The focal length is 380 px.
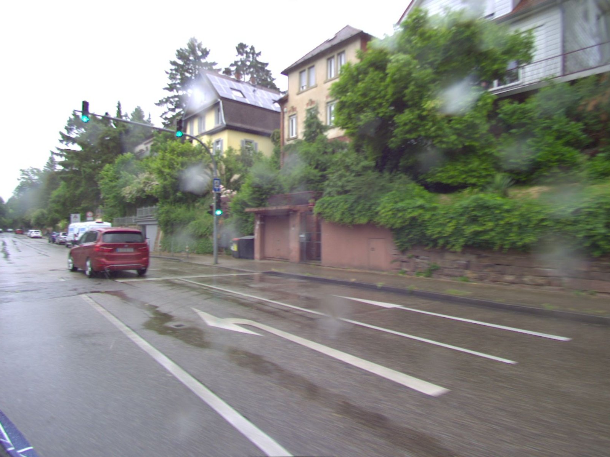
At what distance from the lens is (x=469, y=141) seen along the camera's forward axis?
1354 cm

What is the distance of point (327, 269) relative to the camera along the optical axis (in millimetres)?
14443

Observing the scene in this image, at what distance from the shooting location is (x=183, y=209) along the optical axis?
25.6 m

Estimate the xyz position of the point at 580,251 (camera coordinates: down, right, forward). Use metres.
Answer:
(0.51, 6.18, 8.69)

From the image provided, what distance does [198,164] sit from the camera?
27.6 m

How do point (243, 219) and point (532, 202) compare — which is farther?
point (243, 219)

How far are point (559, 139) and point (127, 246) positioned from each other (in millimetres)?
14241

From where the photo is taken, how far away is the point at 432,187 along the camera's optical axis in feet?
50.3

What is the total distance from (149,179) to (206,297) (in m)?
16.8

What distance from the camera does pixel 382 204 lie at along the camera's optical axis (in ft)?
40.4

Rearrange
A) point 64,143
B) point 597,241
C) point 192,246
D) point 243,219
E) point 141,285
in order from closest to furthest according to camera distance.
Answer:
point 597,241 → point 141,285 → point 243,219 → point 192,246 → point 64,143

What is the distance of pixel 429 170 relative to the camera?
1499cm

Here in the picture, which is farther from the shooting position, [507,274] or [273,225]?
[273,225]

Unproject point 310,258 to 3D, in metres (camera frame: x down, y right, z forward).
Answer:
(1.26, 0.25, 16.66)

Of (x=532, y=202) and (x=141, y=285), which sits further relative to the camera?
(x=141, y=285)

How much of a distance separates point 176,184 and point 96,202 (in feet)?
97.5

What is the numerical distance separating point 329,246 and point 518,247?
6.80m

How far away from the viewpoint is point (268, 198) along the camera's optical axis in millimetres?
19126

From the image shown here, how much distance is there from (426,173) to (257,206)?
840 cm

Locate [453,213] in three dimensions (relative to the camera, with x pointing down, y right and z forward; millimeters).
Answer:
(-410, 4105, 10634)

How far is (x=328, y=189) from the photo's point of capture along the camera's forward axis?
1518 centimetres

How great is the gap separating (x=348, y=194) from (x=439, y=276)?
3946 mm

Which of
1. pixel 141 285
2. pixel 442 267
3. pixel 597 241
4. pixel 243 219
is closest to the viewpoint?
pixel 597 241
